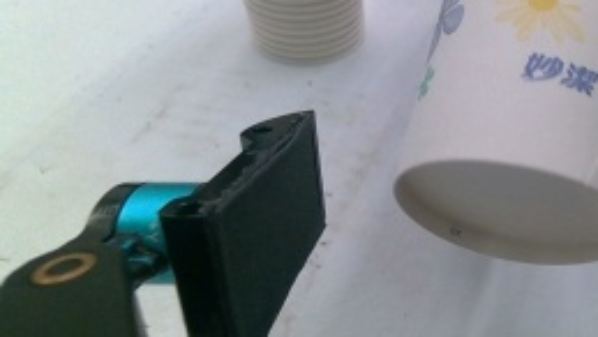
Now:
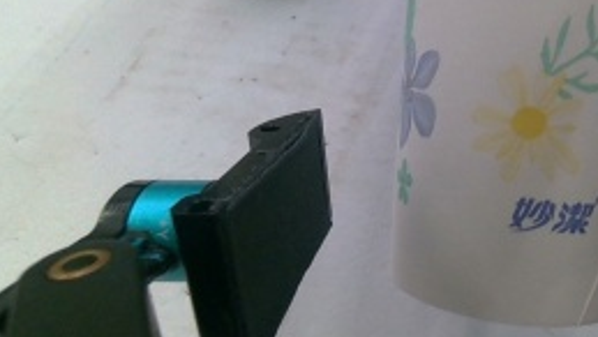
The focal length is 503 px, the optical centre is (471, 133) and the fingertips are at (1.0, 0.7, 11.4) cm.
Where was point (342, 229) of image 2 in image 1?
[337, 273]
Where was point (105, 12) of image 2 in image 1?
[139, 67]
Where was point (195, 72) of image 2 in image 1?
[215, 123]
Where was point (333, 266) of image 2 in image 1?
[324, 308]
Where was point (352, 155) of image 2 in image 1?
[353, 207]
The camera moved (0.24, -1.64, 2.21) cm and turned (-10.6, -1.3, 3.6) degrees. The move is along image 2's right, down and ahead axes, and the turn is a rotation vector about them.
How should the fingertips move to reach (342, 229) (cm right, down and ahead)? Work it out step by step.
Match in image 1: (337, 273)
Lens distortion: small
Corrected for the turn = (337, 273) rotated by (10.6, 1.3, -3.6) degrees = (359, 184)
Parallax in y = 184 - 229 = -45 px
Pixels from centre = 184 - 133 = 51 px
Depth = (focal length * move down - pixels from centre * move ahead) / parallax = (503 * (-1.64) - 51 * 2.21) / (-45) = (-824.92 - 112.71) / (-45) = -937.63 / (-45) = 20.8 cm
Right of the camera = (x - centre x) * depth / focal length = (342 - 471) * 20.8 / 503 = -5.3 cm
Down from the camera = (y - centre y) * depth / focal length = (229 - 133) * 20.8 / 503 = 4.0 cm
From the fingertips = (right, down, depth) - fingertips = (-5.3, 4.0, 20.8) - (1.0, 0.7, 11.4) = (-6.3, 3.3, 9.4) cm
Between the fingers? no
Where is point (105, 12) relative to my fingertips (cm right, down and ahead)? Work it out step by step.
Match in image 1: (139, 67)
Lens distortion: small
Corrected for the turn = (139, 67) rotated by (10.6, 1.3, -3.6) degrees = (136, -8)
Parallax in x = 136 - 105 = 31 px
Pixels from centre = 136 - 471 = -335 px
Depth = (focal length * move right - pixels from centre * move ahead) / parallax = (503 * 0.24 - (-335) * 2.21) / 31 = (120.72 - (-740.35)) / 31 = 861.07 / 31 = 27.8 cm
Right of the camera: about -20.5 cm
Down from the camera: about -6.8 cm
From the fingertips = (right, down, depth) - fingertips = (-20.5, -6.8, 27.8) - (1.0, 0.7, 11.4) = (-21.5, -7.5, 16.4) cm
Between the fingers? no
